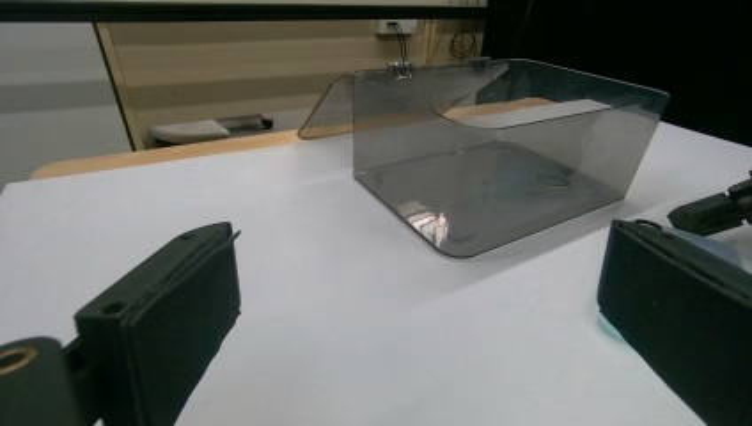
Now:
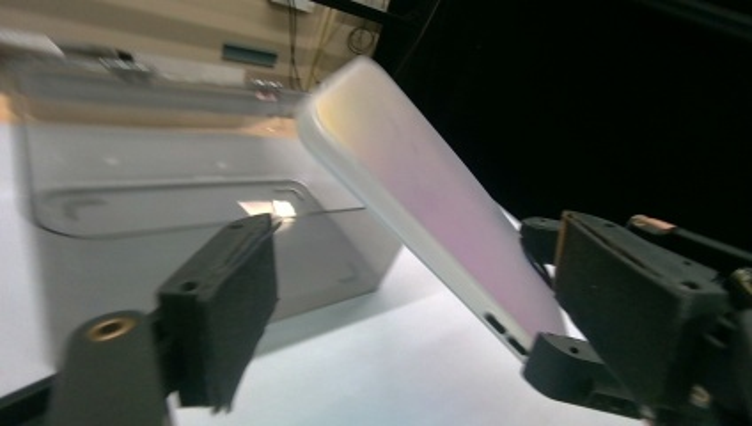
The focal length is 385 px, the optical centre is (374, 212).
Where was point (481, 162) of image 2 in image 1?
hidden
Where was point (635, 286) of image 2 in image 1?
on the gripper
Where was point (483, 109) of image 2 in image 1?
[612, 66]
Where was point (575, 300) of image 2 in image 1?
on the gripper
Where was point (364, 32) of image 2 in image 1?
[465, 36]
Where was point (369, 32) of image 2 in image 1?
[470, 34]
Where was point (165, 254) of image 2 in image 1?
[525, 145]
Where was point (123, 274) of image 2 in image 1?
[504, 161]
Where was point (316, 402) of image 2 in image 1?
hidden
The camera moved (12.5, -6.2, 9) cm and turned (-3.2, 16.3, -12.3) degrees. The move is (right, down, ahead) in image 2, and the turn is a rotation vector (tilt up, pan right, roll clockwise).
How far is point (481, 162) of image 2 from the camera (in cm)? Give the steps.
Match in image 1: hidden, so can't triangulate
Depth ≈ 141.5 cm
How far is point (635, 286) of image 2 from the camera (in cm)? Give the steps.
Match in image 1: it moves with the camera, so can't triangulate
Depth ≈ 7.1 cm
